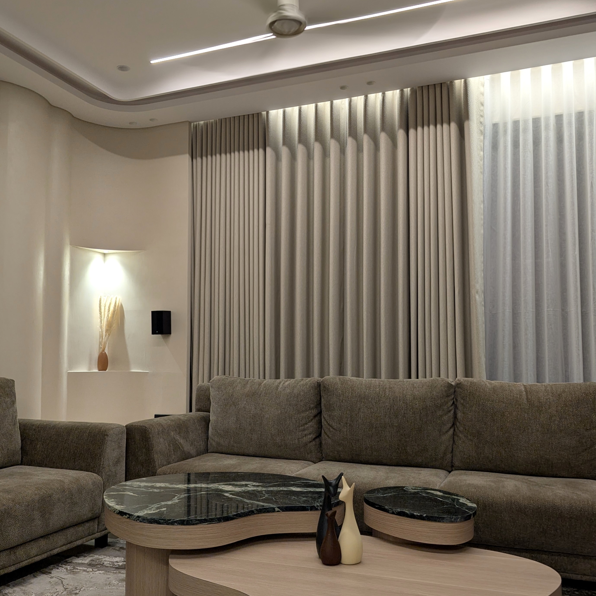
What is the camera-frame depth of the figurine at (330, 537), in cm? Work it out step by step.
Opposite edges: (326, 512), (332, 565)
Real size parallel to the image plane ≈ 17.4 cm
Size in the image = √((332 − 326)² + (565 − 512)²) = 53 px
Focal length ≈ 610 px
Distance = focal length × real size ÷ size in the image = 610 × 17.4 ÷ 53 = 200.3 cm
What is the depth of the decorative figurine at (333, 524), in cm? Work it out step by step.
Opposite edges: (339, 472), (331, 565)
Real size parallel to the image plane ≈ 30.9 cm
Size in the image = √((339 − 331)² + (565 − 472)²) = 93 px
Distance = focal length × real size ÷ size in the image = 610 × 30.9 ÷ 93 = 202.7 cm
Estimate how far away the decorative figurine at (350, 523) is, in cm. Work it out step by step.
Opposite edges: (342, 476), (352, 563)
Real size parallel to the image plane ≈ 28.9 cm
Size in the image = √((352 − 342)² + (563 − 476)²) = 88 px
Distance = focal length × real size ÷ size in the image = 610 × 28.9 ÷ 88 = 200.3 cm
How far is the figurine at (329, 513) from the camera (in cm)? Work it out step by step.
Opposite edges: (339, 472), (332, 565)
Real size parallel to the image plane ≈ 31.1 cm
Size in the image = √((339 − 332)² + (565 − 472)²) = 93 px
Distance = focal length × real size ÷ size in the image = 610 × 31.1 ÷ 93 = 204.0 cm
